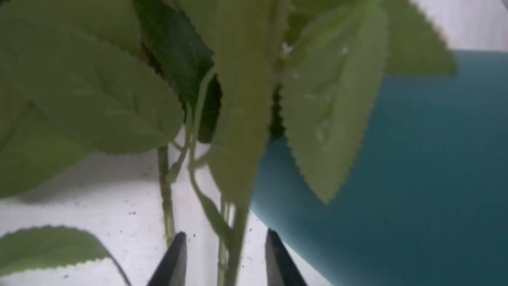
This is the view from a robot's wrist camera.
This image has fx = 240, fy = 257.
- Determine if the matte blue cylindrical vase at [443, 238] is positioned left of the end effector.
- Nope
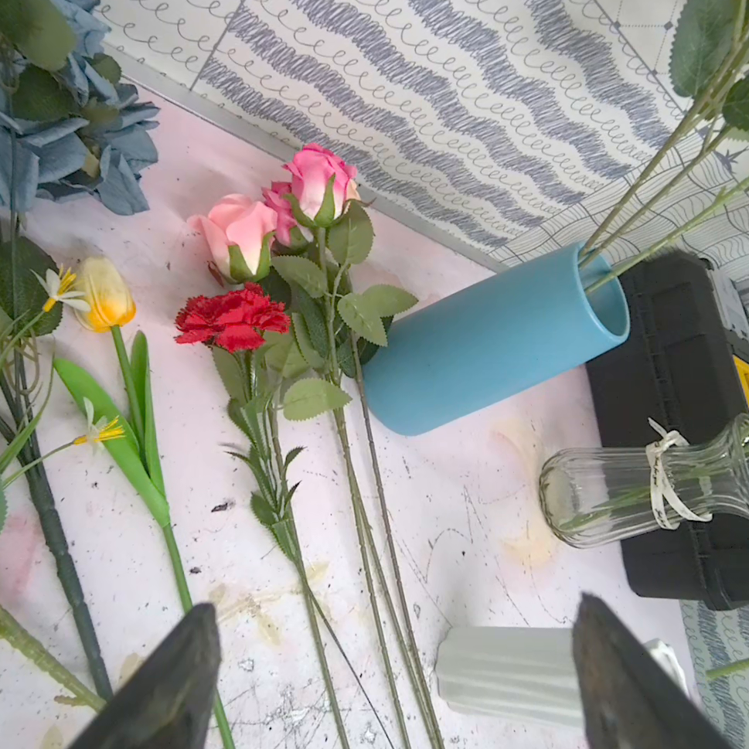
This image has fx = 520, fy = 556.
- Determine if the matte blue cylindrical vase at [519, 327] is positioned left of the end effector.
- Nope
